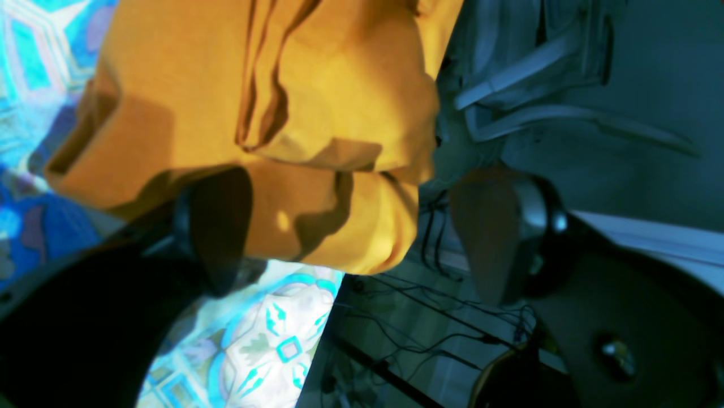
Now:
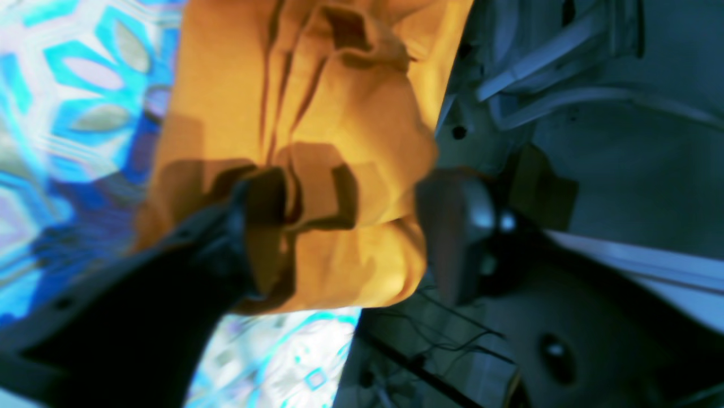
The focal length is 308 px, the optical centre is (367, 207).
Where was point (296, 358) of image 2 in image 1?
[269, 322]
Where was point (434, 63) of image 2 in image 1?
[435, 23]
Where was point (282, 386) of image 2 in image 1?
[251, 352]
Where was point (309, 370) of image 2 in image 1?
[283, 339]
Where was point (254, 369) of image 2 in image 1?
[221, 328]
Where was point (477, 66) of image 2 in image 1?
[455, 77]
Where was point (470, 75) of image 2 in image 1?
[449, 86]
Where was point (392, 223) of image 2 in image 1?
[386, 177]
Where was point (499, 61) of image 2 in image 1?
[478, 72]
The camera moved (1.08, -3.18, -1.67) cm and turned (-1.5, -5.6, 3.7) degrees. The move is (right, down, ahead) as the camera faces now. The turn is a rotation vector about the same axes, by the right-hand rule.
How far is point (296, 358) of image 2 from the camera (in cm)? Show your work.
Match in image 1: (269, 322)
Lens distortion: small
Without the rotation = (269, 322) rotated by (1.5, 5.6, -3.7) degrees = (309, 315)
Disparity in y = 315 - 358 = -43 px
Pixels from centre = 315 - 207 = 108 px
Depth = (focal length · move down - pixels from centre · move ahead) / disparity = (308 · (-3.18) - 108 · (-1.67)) / (-43) = (-979.44 - (-180.36)) / (-43) = -799.08 / (-43) = 18.6 cm
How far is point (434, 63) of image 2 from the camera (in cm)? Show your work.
Match in image 1: (435, 23)
Lens distortion: small
Without the rotation = (435, 23) rotated by (1.5, 5.6, -3.7) degrees = (456, 2)
Disparity in y = 2 - 63 = -61 px
Pixels from centre = 2 - 207 = -205 px
Depth = (focal length · move down - pixels from centre · move ahead) / disparity = (308 · (-3.18) - (-205) · (-1.67)) / (-61) = (-979.44 - 342.35) / (-61) = -1321.79 / (-61) = 21.7 cm
